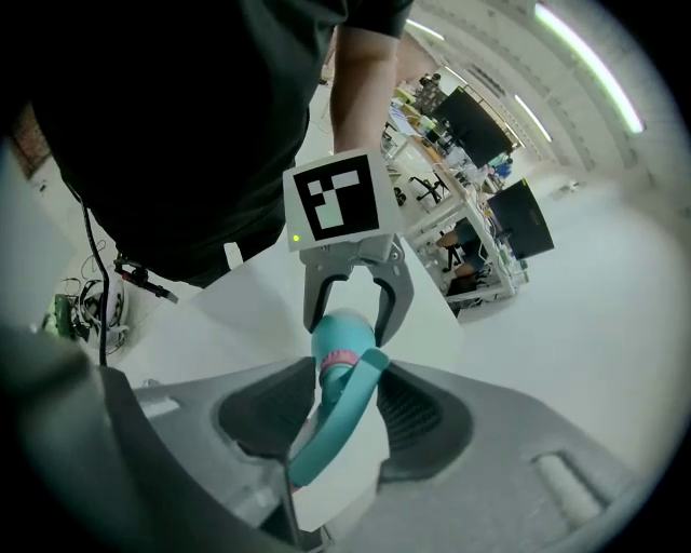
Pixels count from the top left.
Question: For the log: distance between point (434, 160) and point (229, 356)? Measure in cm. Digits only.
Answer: 153.0

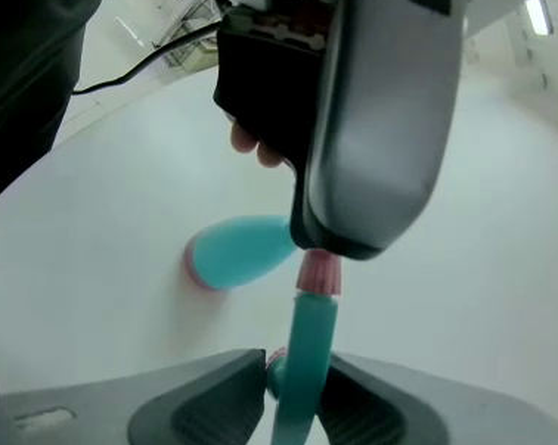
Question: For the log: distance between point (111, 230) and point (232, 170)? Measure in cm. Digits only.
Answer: 21.5

